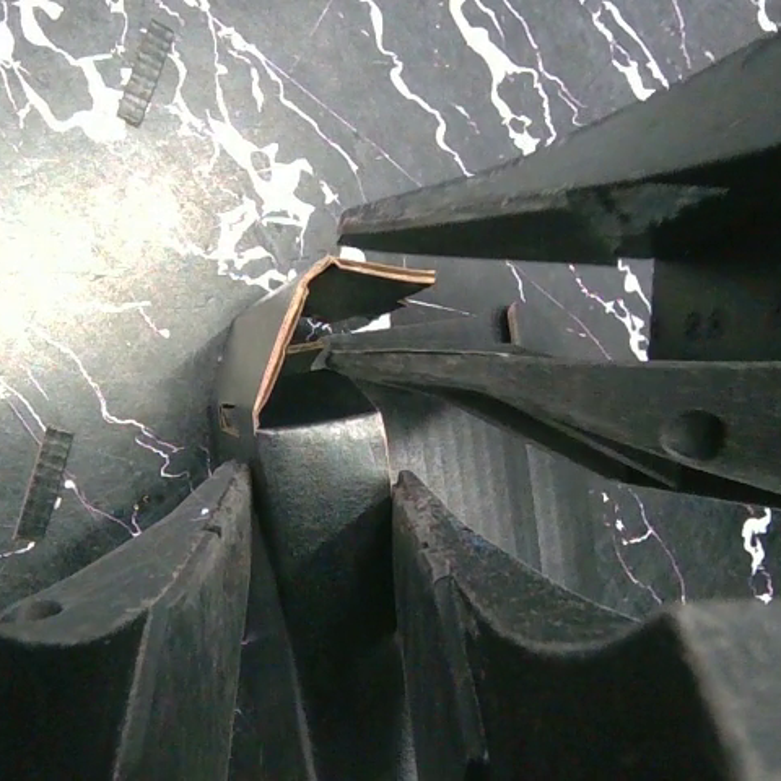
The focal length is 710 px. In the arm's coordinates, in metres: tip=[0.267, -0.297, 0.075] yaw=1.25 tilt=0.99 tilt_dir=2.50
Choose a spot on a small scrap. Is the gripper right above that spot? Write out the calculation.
Small scrap: pixel (43, 487)
Where the gripper would land: (319, 481)
Gap right in the image ≈ -0.050 m
Gap up in the image ≈ -0.005 m
Image right, in the arm's axes = (cos(yaw), sin(yaw)) = (cos(1.25), sin(1.25)) = (0.315, 0.949)
Image up, in the arm's axes = (-sin(yaw), cos(yaw)) = (-0.949, 0.315)
Move = gap right * image right + gap up * image up = -0.050 * (0.315, 0.949) + (-0.005) * (-0.949, 0.315) = (-0.011, -0.049) m
Goal = tip + move = (0.267, -0.297) + (-0.011, -0.049) = (0.256, -0.346) m
Length of the move = sqrt((-0.011)^2 + (-0.049)^2) = 0.050 m
Lined up (within 0.02 m)? 0.050 >= 0.02, so no
